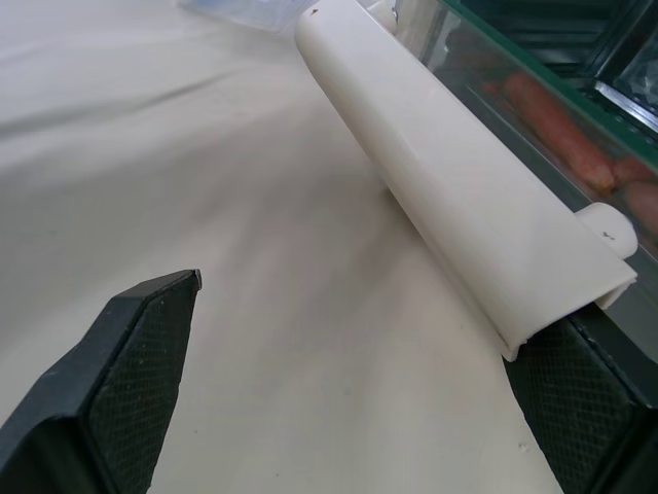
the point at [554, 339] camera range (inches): 3
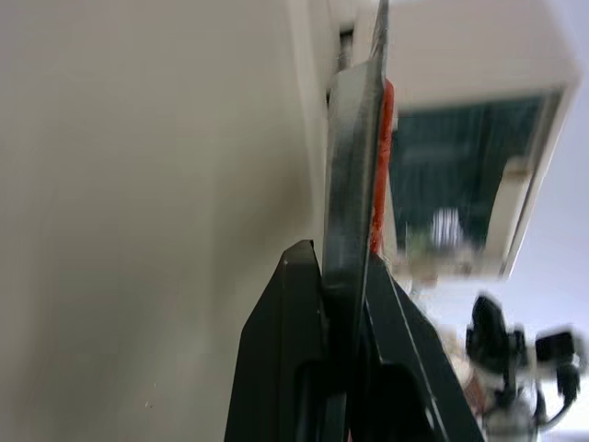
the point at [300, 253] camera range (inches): 3
